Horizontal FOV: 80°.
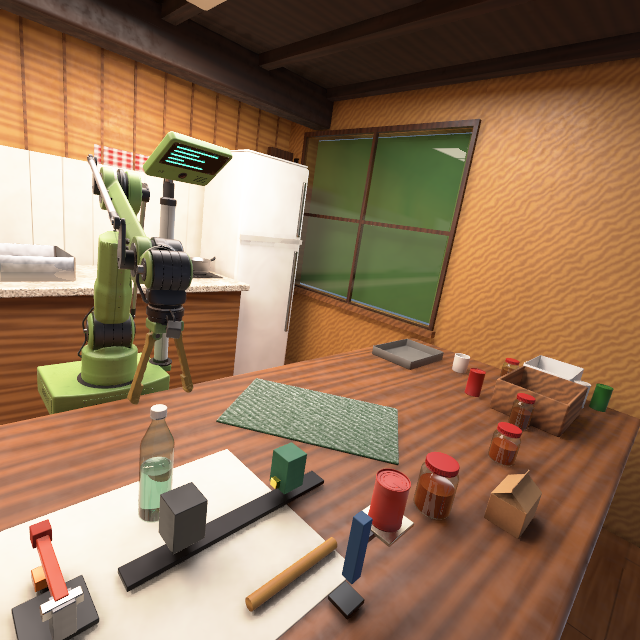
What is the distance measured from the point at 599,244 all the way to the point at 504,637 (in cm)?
213.6

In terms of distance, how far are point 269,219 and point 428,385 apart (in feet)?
6.309

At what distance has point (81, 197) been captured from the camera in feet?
8.810

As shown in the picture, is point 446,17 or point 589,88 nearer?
point 446,17

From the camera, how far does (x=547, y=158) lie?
2.266 meters

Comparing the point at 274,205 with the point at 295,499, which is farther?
the point at 274,205

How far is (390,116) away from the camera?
9.819 ft

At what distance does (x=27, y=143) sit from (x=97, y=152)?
407 mm

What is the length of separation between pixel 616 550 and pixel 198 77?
3.820 metres

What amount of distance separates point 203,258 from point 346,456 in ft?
8.076

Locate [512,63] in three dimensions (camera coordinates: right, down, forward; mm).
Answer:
(1151, -1533, 2263)

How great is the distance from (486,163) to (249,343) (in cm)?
225.4

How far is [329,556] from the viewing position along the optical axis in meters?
0.802

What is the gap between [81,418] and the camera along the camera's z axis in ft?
3.797

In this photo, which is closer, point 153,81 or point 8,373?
point 8,373

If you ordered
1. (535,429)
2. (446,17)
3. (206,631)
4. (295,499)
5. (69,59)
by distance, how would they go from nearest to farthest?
(206,631)
(295,499)
(535,429)
(446,17)
(69,59)

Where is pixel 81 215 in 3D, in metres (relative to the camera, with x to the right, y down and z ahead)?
(-1.710, -0.749, 2.715)

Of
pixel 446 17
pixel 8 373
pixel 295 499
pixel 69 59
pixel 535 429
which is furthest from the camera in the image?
pixel 69 59

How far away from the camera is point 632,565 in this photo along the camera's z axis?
6.462 feet

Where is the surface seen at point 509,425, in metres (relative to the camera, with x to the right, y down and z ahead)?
(0.632, 0.352, 1.263)

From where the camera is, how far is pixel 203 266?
303.3 centimetres

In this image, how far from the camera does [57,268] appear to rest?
2.132 m

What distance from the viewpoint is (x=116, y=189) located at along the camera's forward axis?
101.0cm
